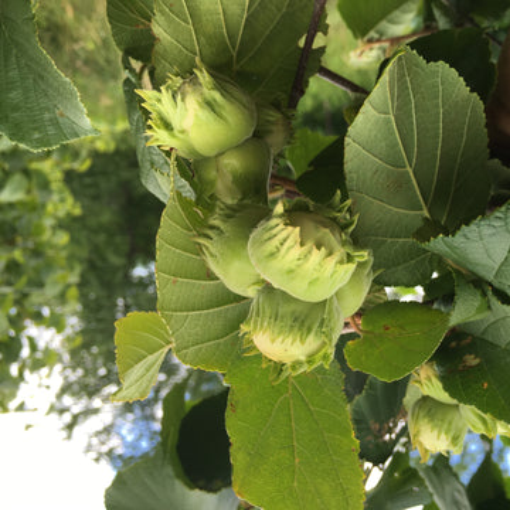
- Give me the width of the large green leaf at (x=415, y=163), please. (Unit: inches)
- 1.5 inches
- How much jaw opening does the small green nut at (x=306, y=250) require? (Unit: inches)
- 0.9 inches
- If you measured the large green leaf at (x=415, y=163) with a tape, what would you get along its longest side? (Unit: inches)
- 2.4 inches
